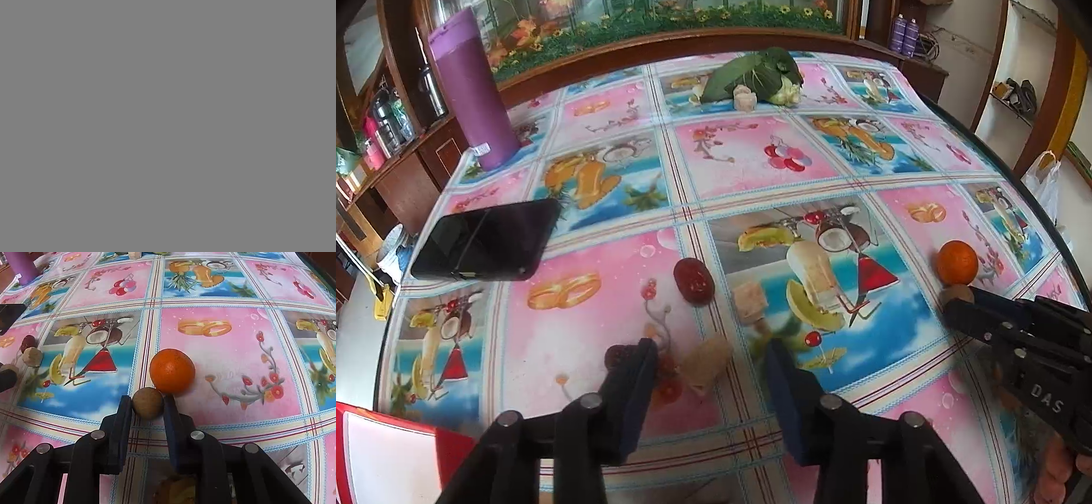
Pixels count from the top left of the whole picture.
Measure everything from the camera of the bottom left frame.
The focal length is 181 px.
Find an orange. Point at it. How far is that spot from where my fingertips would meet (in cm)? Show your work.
Where the fingertips would meet: at (146, 404), depth ~ 12.9 cm
Orange: at (172, 370), depth ~ 11.5 cm
Forward = object depth - fingertip depth = 11.5 - 12.9 = -1.4 cm
Right of the fingertips ~ 1.6 cm
Down from the fingertips ~ -2.6 cm
Straight-line distance = sqrt(forward**2 + right**2 + down**2) = sqrt((-1.4)**2 + 1.6**2 + (-2.6)**2) = 3.4 cm
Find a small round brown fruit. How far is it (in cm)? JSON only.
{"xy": [148, 402], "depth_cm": 11.4}
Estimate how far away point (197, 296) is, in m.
0.20
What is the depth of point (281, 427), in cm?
9.7
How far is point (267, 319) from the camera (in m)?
0.16
